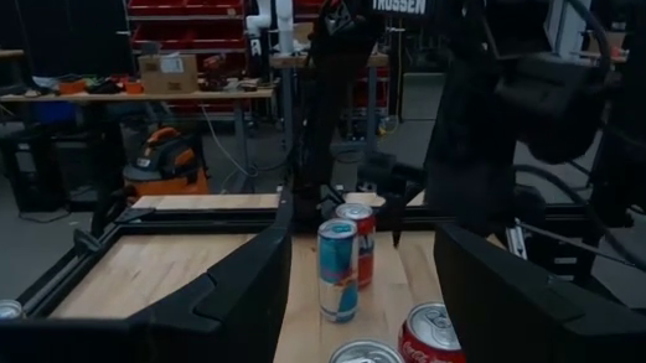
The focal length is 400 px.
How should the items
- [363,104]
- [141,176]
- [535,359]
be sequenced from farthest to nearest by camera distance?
[363,104], [141,176], [535,359]

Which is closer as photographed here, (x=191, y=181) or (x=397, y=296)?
(x=397, y=296)

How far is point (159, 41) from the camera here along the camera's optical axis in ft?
11.593

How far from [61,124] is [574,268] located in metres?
3.191

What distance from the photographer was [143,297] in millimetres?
615

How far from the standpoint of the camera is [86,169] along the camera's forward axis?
2.687m

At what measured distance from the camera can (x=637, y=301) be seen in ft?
5.840

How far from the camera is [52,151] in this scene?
8.778 ft

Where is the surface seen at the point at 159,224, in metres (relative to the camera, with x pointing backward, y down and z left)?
(-0.799, 0.086, 0.323)

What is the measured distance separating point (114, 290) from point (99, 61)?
3.637 m

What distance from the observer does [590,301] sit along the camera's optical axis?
0.211ft

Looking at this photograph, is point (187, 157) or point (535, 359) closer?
point (535, 359)

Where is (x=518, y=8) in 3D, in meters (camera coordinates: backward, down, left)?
(-0.326, -0.145, -0.163)

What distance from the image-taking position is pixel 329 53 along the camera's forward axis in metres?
0.535

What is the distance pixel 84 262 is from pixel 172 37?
333.7cm

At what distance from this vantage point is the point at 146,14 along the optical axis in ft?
11.291

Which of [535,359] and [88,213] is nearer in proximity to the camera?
[535,359]

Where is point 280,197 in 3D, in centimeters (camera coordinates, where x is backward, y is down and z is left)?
(-84.9, 3.4, 8.8)

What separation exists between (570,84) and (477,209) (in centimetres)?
12.3

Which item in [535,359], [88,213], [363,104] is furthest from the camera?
[363,104]

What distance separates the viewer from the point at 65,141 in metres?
2.634

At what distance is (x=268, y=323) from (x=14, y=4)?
4.596m

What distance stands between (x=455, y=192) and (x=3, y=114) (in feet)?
13.336
